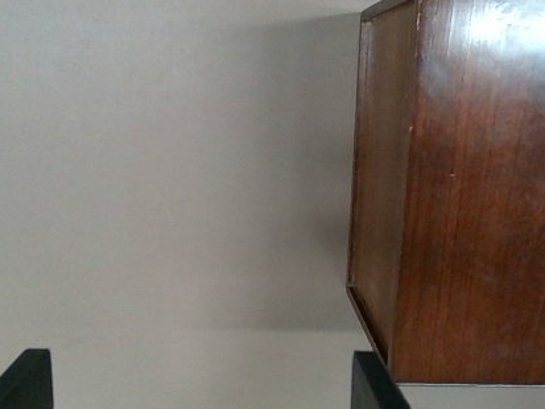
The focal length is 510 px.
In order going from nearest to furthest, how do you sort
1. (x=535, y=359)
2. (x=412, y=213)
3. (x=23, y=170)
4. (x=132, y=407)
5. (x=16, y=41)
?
(x=412, y=213), (x=535, y=359), (x=16, y=41), (x=23, y=170), (x=132, y=407)

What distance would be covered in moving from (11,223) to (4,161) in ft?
0.266

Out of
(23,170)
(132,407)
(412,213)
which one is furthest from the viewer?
(132,407)

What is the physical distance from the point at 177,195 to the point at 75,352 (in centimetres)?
26.3

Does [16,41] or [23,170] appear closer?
[16,41]

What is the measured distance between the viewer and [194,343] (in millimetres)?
688

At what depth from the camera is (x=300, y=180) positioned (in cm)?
63.9

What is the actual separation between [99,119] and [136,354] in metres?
0.318

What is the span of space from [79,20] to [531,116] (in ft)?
1.589

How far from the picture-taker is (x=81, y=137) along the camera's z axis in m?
0.613

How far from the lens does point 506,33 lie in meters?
0.403

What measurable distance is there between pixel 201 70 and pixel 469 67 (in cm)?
31.2

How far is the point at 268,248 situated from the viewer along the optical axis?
65.9 centimetres

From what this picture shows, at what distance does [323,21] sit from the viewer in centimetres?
59.4

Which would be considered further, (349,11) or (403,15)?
(349,11)

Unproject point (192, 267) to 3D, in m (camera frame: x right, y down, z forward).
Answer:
(-0.105, 0.081, 0.661)

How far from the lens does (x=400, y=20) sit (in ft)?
1.460

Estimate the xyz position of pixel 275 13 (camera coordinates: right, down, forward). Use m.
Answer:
(0.003, -0.222, 0.589)

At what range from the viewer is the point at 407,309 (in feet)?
1.493

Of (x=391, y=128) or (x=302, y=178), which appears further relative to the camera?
(x=302, y=178)

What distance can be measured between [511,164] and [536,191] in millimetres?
33

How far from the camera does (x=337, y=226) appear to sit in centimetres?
65.5

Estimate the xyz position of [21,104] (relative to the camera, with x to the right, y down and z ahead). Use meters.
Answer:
(-0.307, -0.122, 0.599)
